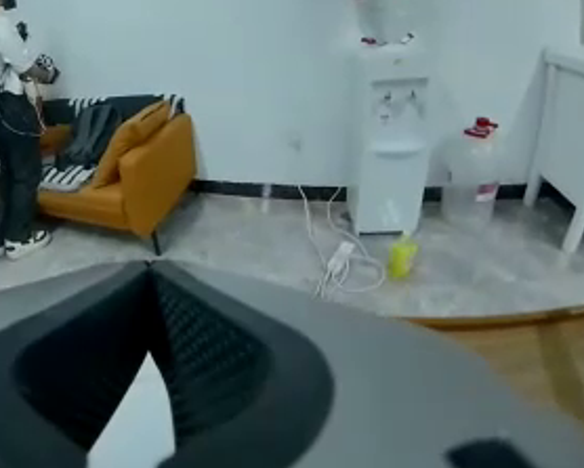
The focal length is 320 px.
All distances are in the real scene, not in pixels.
the point at (135, 166)–the point at (303, 231) distance - 0.89m
the point at (135, 166) observed depth - 1.15m
the point at (303, 231) depth (from camera) - 1.69m
3D distance between the point at (280, 61) and the point at (55, 9) - 1.46m
the point at (280, 61) depth value - 1.45m
measured depth of the point at (288, 267) - 1.50m
